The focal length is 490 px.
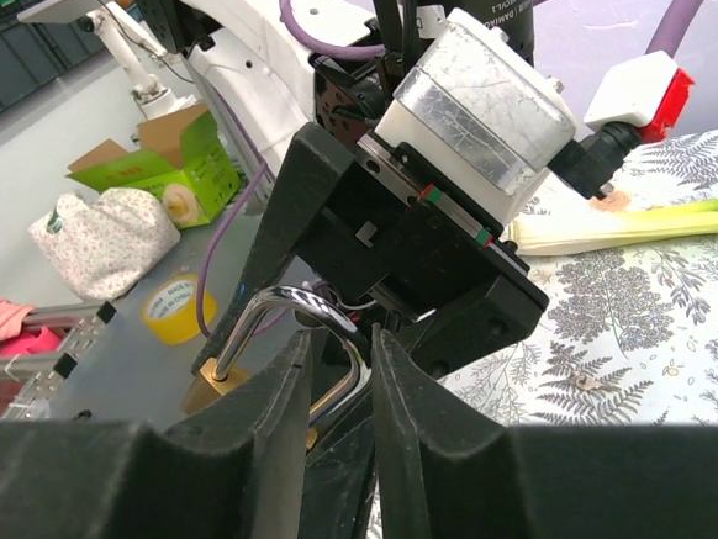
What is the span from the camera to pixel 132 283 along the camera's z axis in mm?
827

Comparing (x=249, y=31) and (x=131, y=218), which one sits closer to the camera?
(x=249, y=31)

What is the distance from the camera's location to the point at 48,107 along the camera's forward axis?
2294 mm

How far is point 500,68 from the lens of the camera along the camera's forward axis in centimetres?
11.6

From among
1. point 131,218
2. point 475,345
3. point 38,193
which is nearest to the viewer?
point 475,345

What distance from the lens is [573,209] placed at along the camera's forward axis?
0.594 m

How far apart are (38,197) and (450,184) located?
2564 millimetres

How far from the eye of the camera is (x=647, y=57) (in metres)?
0.129

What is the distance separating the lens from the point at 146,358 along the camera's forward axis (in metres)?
0.669

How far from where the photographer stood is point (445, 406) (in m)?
0.087

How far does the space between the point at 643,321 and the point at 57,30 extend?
9.318 ft

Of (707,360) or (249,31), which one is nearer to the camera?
(249,31)

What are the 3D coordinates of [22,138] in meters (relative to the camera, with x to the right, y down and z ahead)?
(-1.539, -0.599, 2.161)

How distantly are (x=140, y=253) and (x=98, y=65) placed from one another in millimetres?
2303

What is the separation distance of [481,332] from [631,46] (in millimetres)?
627

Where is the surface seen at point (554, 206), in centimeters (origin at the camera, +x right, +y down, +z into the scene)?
(24.4, -7.8, 61.1)

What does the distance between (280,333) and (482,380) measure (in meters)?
0.263

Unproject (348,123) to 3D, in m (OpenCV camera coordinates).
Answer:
(-0.006, -0.085, 0.284)

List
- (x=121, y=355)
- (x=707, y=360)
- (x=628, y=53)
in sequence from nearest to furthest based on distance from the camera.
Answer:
(x=707, y=360)
(x=628, y=53)
(x=121, y=355)

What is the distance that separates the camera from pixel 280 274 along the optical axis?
196 millimetres

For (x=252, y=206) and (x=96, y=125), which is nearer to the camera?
(x=252, y=206)

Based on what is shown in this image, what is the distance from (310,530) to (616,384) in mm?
289

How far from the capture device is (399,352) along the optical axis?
4.72 inches
